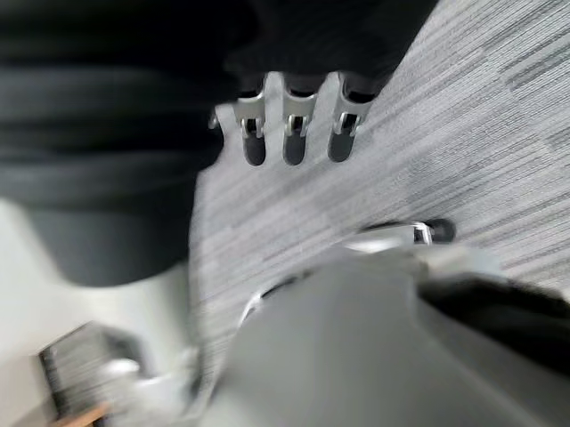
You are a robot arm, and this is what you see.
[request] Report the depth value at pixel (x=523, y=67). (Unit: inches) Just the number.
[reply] 16.7
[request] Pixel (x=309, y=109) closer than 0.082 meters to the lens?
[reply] No.
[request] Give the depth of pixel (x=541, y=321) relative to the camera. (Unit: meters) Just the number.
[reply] 0.070
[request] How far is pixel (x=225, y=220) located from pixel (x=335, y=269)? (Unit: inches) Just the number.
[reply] 23.2
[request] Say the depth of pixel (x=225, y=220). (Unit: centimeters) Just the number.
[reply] 68.2
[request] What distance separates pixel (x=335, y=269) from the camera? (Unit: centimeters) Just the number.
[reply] 11.5
